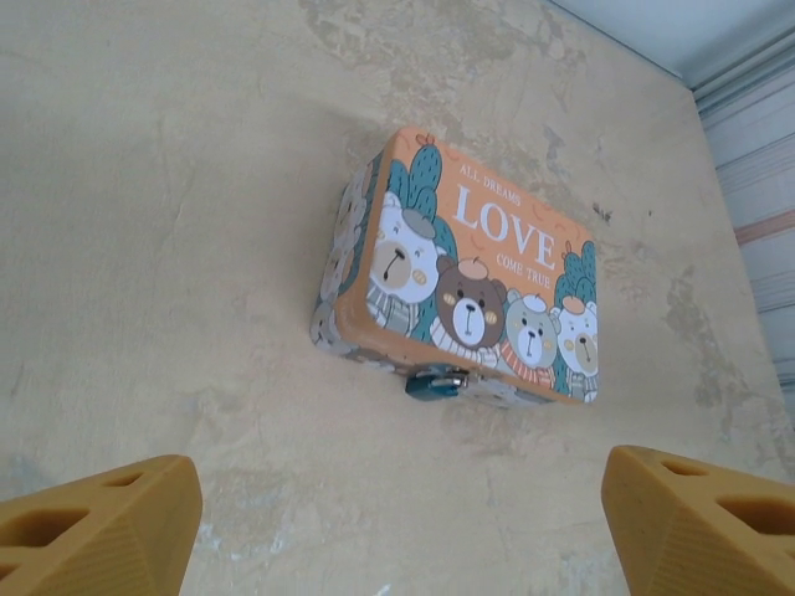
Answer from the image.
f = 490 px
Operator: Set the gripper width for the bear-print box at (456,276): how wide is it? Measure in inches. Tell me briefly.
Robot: About 7.5 inches, judging by the image.
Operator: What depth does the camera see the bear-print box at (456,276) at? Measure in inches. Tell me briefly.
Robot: That's 10.7 inches.
